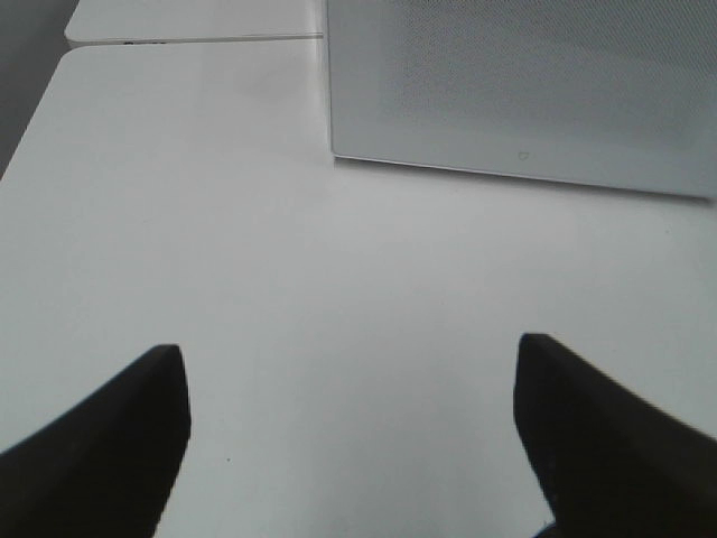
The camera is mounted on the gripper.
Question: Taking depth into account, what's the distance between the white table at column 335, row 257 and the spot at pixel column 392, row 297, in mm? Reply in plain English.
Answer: The white table at column 335, row 257 and the spot at pixel column 392, row 297 sit about 62 mm from each other.

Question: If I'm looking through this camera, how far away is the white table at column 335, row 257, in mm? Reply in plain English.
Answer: The distance between the camera and the white table at column 335, row 257 comes out to 464 mm.

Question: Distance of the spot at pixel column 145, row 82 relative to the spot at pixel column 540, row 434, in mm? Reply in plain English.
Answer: Between the spot at pixel column 540, row 434 and the spot at pixel column 145, row 82, the distance is 636 mm.

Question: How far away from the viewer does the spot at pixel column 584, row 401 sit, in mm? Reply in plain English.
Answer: In this image, the depth of the spot at pixel column 584, row 401 is roughly 91 mm.

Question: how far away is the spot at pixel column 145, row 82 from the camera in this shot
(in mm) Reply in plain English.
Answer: From the lens, the spot at pixel column 145, row 82 is about 637 mm away.

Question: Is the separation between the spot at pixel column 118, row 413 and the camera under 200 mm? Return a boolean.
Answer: True

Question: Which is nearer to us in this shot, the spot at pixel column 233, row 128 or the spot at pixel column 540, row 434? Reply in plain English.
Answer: Between the spot at pixel column 540, row 434 and the spot at pixel column 233, row 128, the nearer to the camera turns out to be the spot at pixel column 540, row 434.

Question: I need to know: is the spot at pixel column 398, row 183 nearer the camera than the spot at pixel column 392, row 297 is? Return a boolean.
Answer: False

